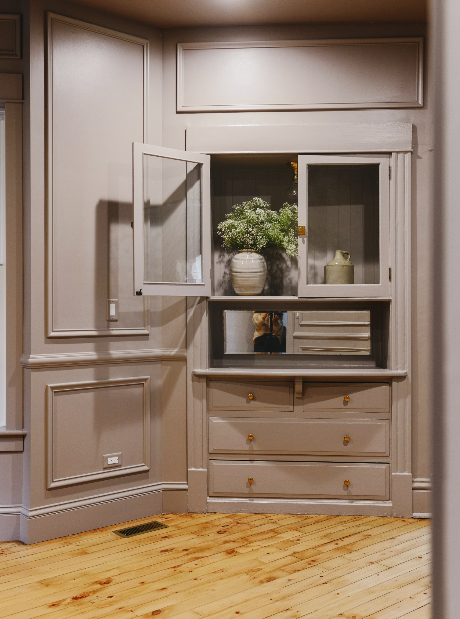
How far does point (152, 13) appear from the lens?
2.96 metres

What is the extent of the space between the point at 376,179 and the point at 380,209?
185mm

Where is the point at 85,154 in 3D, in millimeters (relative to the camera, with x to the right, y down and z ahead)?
(-812, -876, 2858)

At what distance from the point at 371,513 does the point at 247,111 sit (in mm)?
2531

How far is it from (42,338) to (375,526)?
2121 millimetres

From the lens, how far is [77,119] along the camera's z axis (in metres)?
2.83

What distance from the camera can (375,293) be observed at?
3.05 meters

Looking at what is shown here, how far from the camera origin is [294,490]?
3041mm

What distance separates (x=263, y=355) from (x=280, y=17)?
6.79 ft

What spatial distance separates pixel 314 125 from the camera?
3.06 metres

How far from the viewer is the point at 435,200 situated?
33cm

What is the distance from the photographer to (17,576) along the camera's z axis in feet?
7.50

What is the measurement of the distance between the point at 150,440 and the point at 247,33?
8.39 feet

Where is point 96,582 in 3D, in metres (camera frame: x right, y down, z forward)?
(-0.59, 1.20, 2.22)

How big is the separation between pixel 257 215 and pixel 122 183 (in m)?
0.84

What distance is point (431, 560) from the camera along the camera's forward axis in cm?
35

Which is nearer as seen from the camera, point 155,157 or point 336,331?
point 155,157

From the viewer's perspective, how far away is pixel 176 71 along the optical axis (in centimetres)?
312

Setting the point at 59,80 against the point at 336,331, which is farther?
the point at 336,331

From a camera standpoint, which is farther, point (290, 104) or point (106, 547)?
point (290, 104)

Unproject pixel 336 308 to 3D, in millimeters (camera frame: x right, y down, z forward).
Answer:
(693, -4, 3309)
